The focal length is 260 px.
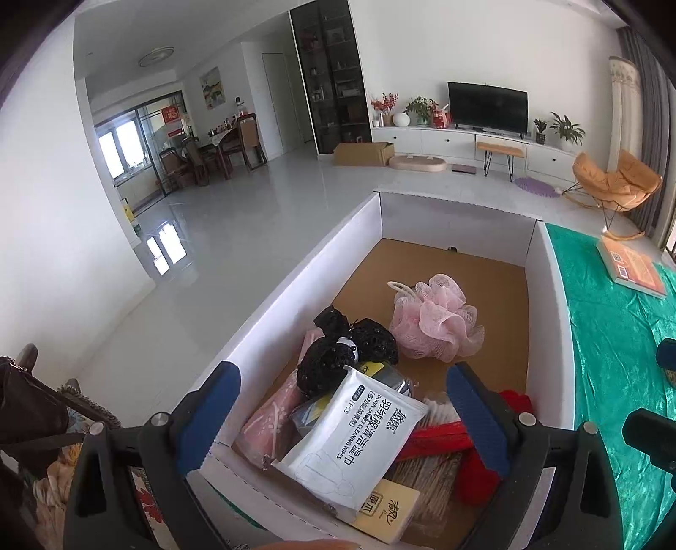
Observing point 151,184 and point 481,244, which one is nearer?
point 481,244

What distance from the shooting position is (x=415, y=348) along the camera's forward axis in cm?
27.8

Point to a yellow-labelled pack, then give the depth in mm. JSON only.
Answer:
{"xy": [387, 514], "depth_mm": 165}

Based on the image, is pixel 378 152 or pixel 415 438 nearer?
pixel 415 438

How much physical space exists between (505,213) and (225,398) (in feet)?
1.451

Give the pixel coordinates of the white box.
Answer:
[296, 271]

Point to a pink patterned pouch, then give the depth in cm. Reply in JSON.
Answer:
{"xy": [271, 419], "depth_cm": 22.4}

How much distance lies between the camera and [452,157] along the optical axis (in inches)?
93.60

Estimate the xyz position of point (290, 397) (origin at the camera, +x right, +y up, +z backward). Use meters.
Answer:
(-0.052, -0.105, -0.241)

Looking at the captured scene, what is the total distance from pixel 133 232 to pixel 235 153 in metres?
2.052

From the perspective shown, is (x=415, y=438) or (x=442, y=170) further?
(x=442, y=170)

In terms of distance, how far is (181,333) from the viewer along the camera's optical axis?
1270 mm

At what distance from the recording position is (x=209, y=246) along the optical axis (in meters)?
1.928

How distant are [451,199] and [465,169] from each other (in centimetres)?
242.4

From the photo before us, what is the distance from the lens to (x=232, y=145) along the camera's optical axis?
3.294 metres

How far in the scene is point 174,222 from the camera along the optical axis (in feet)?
8.380

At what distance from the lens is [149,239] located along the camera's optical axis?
2370 millimetres

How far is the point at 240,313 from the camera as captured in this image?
4.340 feet

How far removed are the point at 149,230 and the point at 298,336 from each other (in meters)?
3.400

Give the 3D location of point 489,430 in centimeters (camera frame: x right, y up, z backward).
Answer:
(4.7, -4.5, -6.6)
